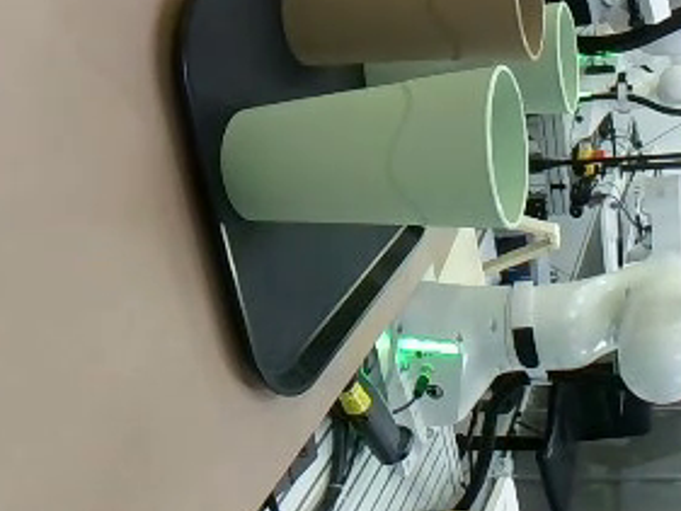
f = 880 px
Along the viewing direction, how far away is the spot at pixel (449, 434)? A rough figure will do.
Depth: 1276 mm.

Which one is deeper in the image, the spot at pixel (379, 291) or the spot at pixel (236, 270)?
The spot at pixel (379, 291).

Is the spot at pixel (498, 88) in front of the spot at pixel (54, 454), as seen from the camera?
No.

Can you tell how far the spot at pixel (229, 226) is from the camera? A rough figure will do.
Approximately 491 mm.

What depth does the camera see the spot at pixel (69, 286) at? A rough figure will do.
It's about 378 mm away.

